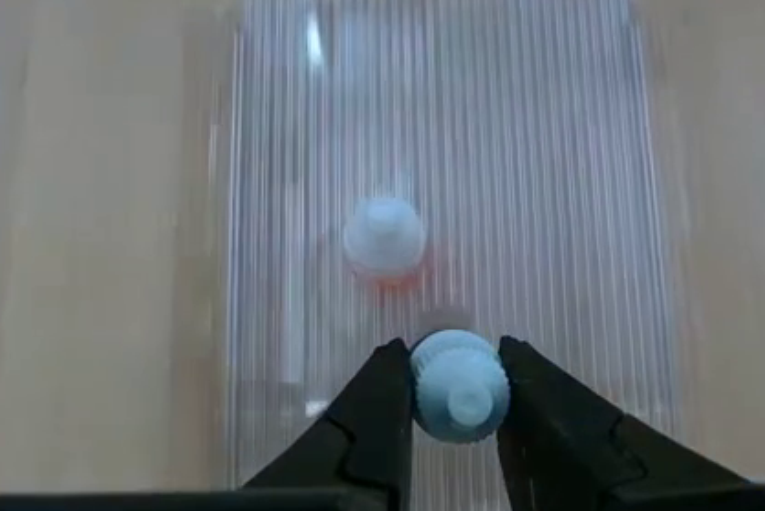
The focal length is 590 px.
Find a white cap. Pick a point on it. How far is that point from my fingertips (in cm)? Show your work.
Where the fingertips would meet: pixel (446, 359), depth: about 11.0 cm
White cap: pixel (383, 237), depth: about 12.0 cm
Ahead = object depth - fingertip depth = 12.0 - 11.0 = 1.0 cm
Right of the fingertips: about -1.2 cm
Down from the fingertips: about -2.3 cm
Straight-line distance = sqrt(ahead^2 + right^2 + down^2) = sqrt(1.0^2 + (-1.2)^2 + (-2.3)^2) = 2.8 cm
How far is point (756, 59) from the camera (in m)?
0.160
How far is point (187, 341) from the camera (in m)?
0.150
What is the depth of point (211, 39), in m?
0.161
